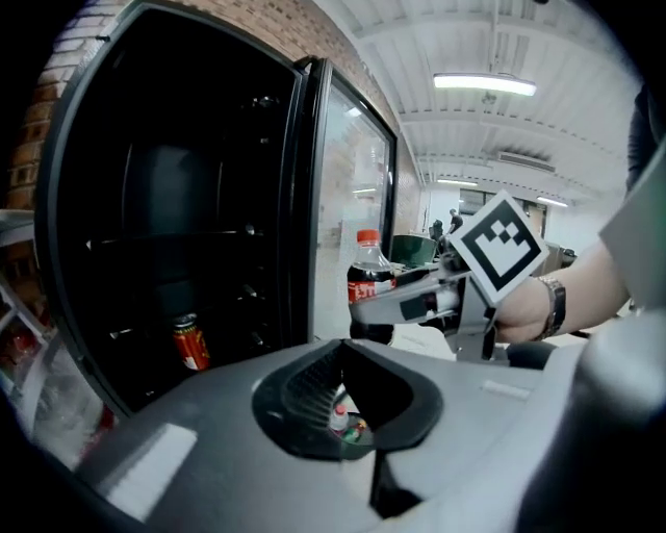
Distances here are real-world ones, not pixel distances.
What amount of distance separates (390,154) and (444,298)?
1.738 ft

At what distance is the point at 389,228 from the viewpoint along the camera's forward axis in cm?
51.2

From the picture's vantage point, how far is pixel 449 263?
0.134m

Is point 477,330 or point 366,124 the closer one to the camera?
point 477,330

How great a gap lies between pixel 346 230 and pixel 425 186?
5.191 meters

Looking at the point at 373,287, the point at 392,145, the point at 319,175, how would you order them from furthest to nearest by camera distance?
1. the point at 392,145
2. the point at 319,175
3. the point at 373,287

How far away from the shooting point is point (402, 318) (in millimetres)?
142

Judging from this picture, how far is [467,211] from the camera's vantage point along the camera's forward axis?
12.744 ft

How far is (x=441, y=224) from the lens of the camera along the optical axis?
3.325 metres

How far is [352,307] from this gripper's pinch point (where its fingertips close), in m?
0.069

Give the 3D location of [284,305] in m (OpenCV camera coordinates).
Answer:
(-0.106, 0.083, 0.302)

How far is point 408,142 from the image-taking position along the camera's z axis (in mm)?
2445

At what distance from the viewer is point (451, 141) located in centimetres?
235.3

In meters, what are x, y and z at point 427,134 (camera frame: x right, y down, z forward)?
(1.817, -2.629, 2.387)

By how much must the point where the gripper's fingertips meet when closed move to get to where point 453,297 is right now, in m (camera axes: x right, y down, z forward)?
(0.094, -0.024, 0.010)

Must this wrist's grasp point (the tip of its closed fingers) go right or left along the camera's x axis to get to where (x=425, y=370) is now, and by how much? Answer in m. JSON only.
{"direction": "right", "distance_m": 0.032}

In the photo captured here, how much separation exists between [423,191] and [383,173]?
4.923m

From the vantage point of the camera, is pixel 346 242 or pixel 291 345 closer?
pixel 291 345

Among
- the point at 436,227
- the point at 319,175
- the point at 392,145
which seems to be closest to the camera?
the point at 319,175

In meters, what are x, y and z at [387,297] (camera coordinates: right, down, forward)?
(0.050, 0.032, 0.149)

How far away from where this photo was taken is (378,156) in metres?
0.417

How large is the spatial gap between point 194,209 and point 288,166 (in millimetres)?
348

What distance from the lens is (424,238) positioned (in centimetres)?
191.9

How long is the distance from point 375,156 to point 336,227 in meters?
0.266

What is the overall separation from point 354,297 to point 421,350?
1.011 meters

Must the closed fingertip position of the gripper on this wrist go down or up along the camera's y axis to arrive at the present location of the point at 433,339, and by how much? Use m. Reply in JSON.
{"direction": "down", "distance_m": 0.487}

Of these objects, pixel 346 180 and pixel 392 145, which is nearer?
pixel 346 180
